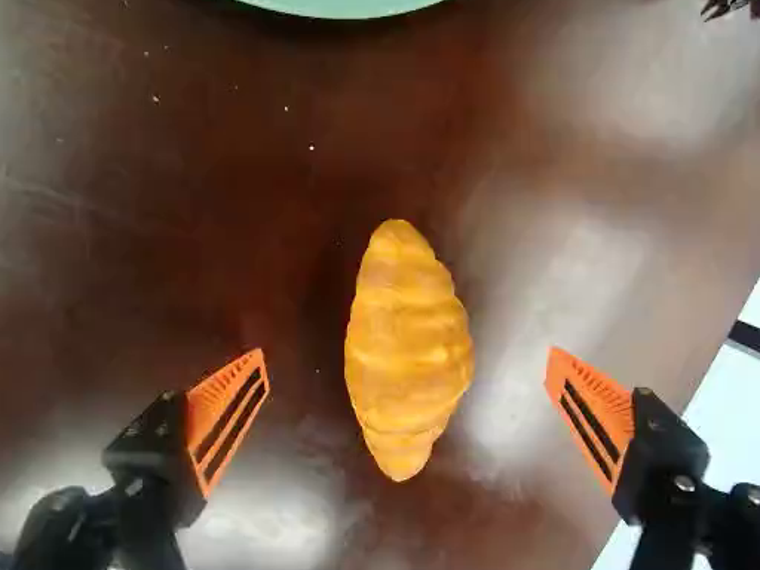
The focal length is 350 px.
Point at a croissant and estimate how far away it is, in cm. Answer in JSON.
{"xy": [410, 349], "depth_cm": 16.3}
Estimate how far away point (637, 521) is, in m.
0.11
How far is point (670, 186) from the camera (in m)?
0.22
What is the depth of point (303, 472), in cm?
21.7
